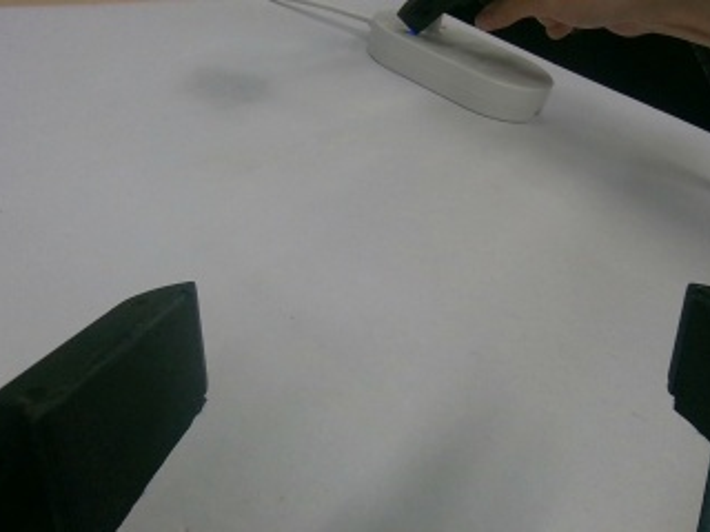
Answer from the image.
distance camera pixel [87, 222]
About 8.8 inches.
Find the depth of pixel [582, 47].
The depth is 22.3 inches.
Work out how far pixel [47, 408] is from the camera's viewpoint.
Around 2.3 inches.
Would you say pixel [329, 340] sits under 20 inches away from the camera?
Yes
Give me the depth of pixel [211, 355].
About 7.3 inches.
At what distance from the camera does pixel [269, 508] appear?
Roughly 5.8 inches.
